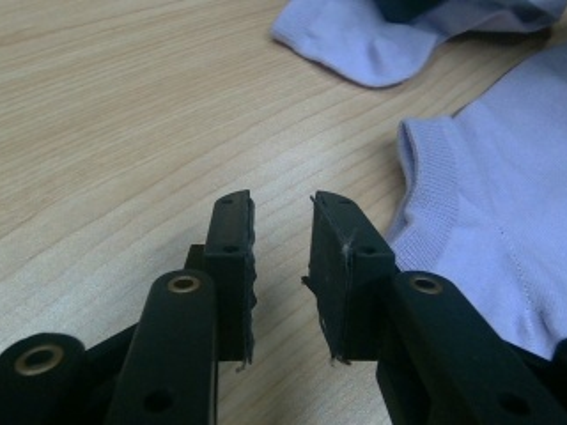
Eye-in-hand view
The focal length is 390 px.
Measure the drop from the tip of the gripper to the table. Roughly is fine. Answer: 2 centimetres
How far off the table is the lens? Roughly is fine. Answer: 12 centimetres
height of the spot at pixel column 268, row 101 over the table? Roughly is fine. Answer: 0 centimetres
